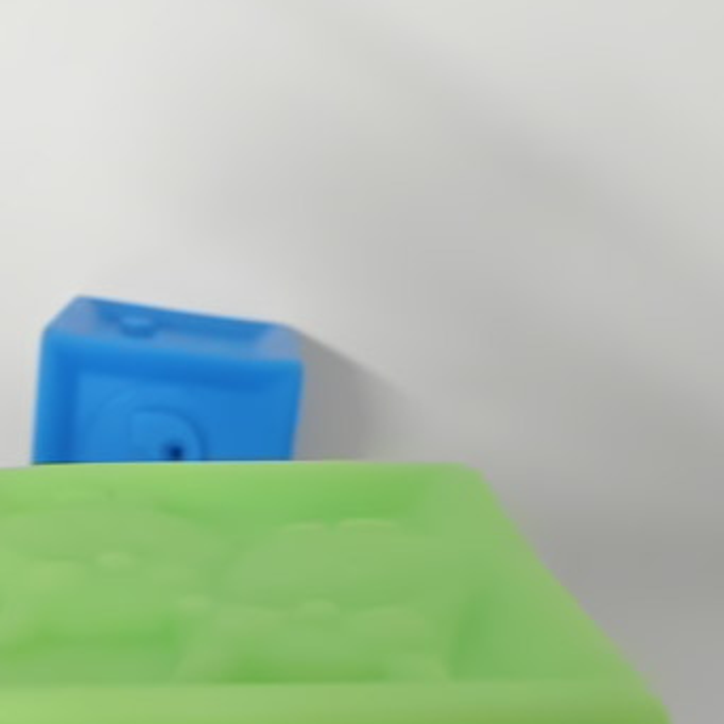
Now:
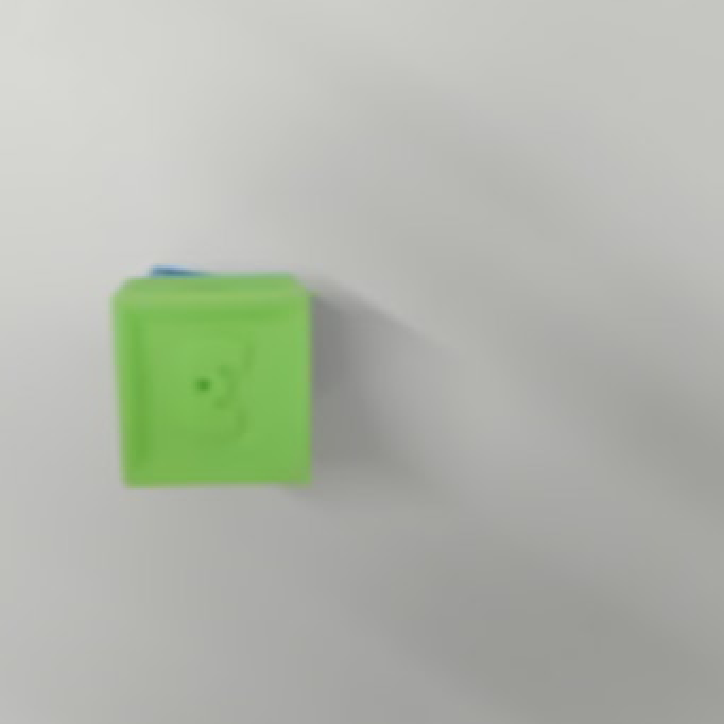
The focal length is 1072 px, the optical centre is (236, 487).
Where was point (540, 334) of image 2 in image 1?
[652, 403]
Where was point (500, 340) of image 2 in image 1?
[592, 412]
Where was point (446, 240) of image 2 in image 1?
[517, 265]
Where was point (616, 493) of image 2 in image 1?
out of view
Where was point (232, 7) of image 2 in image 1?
out of view
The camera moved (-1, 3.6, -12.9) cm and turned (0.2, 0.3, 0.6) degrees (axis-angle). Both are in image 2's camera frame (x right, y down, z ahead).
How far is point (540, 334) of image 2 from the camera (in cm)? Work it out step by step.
In image 1: (652, 403)
Lens distortion: small
Corrected for the turn = (652, 403) rotated by (-0.2, -0.3, -0.6) degrees = (645, 403)
Parallax in x = 645 - 540 = 105 px
Pixels from centre = 645 - 236 = 409 px
Depth = (focal length × move right - pixels from centre × move ahead) / parallax = (1072 × (-1) - 409 × (-12.9)) / 105 = (-1072 - (-5276.1)) / 105 = 4204.1 / 105 = 40.0 cm
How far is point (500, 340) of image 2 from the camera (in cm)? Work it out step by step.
In image 1: (592, 412)
Lens distortion: small
Corrected for the turn = (592, 412) rotated by (-0.2, -0.3, -0.6) degrees = (585, 412)
Parallax in x = 585 - 500 = 85 px
Pixels from centre = 585 - 236 = 349 px
Depth = (focal length × move right - pixels from centre × move ahead) / parallax = (1072 × (-1) - 349 × (-12.9)) / 85 = (-1072 - (-4502.1)) / 85 = 3430.1 / 85 = 40.4 cm
